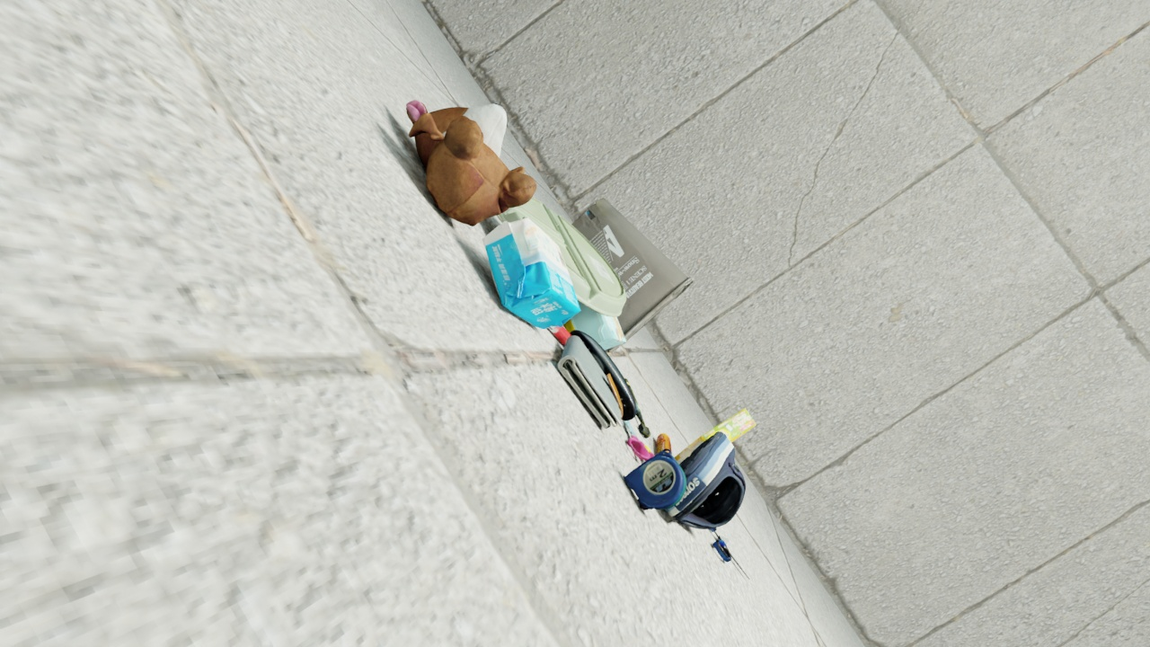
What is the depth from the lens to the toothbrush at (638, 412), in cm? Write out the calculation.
Edge pixels: (625, 380), (649, 437)
Real size across the view ~ 9.5 cm
Size in pixels = sqrt((649 - 625)**2 + (437 - 380)**2) = 62 px
Focal length ~ 820 px
Distance from the camera = focal length * real size / size in pixels = 820 * 9.5 / 62 = 125.6 cm
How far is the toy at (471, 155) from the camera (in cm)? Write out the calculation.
Edge pixels: (418, 101), (471, 225)
Real size across the view ~ 15.1 cm
Size in pixels = sqrt((471 - 418)**2 + (225 - 101)**2) = 135 px
Distance from the camera = focal length * real size / size in pixels = 820 * 15.1 / 135 = 91.7 cm
